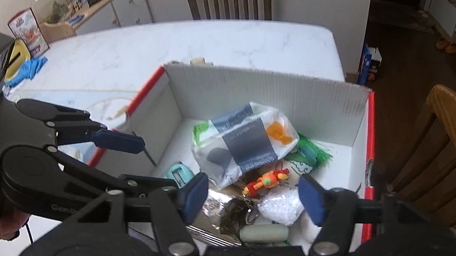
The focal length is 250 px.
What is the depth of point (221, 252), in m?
0.06
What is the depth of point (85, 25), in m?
0.83
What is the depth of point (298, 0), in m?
1.18
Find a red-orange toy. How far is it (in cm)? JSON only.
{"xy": [268, 180], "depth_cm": 24.1}
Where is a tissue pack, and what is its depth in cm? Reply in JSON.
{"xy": [243, 142], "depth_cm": 26.0}
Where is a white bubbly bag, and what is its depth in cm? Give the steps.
Position in the image: (281, 204)
Edge pixels: (269, 191), (297, 219)
Apparent size = √((297 − 269)² + (219 − 191)²) = 40 px
Actual size ≈ 4.1 cm
Depth = focal length × actual size ÷ apparent size = 250 × 4.1 ÷ 40 = 25.6 cm
